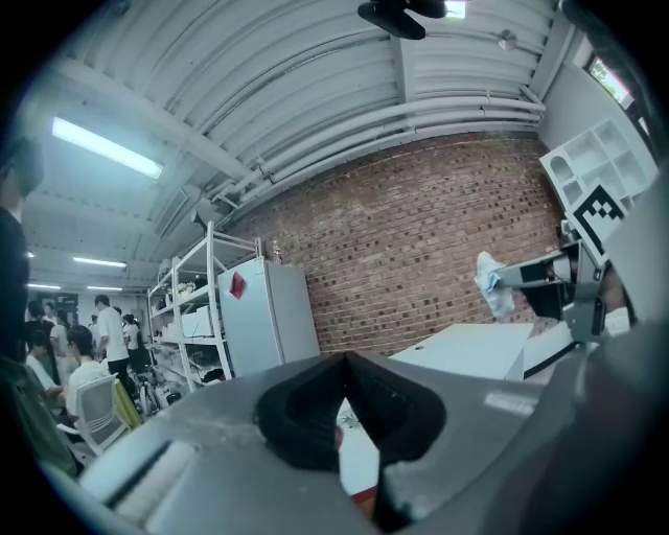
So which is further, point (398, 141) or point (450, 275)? point (398, 141)
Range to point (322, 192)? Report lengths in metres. 1.53
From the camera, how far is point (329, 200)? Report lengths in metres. 1.49
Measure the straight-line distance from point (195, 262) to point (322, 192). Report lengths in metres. 1.63
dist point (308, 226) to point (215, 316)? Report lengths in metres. 1.15
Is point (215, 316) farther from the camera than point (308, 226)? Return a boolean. False
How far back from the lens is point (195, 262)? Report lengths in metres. 1.44
